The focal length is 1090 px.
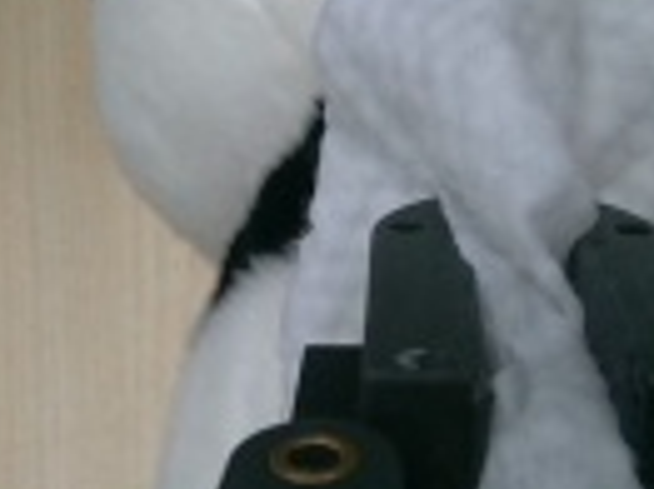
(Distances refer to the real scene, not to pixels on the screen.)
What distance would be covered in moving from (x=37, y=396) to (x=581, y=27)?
170mm

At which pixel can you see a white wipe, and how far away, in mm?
(541, 77), 120 mm

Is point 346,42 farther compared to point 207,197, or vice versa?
point 207,197

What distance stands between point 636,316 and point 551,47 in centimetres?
4.9

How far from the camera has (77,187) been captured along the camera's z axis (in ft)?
0.913

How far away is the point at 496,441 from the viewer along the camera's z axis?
0.080 m

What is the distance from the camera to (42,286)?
0.267m

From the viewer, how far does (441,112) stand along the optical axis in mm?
117

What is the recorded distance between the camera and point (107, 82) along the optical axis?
0.664ft

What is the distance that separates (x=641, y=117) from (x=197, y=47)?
0.084 metres

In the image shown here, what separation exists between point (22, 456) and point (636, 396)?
0.197 m

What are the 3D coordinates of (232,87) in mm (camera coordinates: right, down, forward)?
(-15, -26, 179)

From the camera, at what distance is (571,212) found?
0.338ft

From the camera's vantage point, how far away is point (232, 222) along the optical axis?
0.200 m

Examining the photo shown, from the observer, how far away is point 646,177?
0.119 metres

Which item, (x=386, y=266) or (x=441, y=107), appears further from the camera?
(x=441, y=107)

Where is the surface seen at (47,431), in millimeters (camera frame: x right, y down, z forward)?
(-62, 42, 250)
